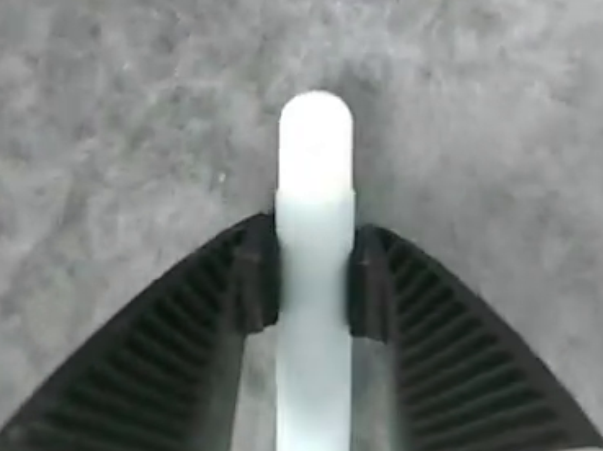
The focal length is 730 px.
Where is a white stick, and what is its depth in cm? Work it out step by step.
Pixel: (316, 147)
Endpoints: (281, 303), (345, 303)
Span in the image = 345 - 281 = 64 px
Real span: about 1.1 cm
Distance from the camera = focal length * real span / span in the image = 730 * 1.1 / 64 = 12.5 cm
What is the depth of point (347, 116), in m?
0.12
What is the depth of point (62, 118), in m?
0.12
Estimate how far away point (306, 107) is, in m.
0.12
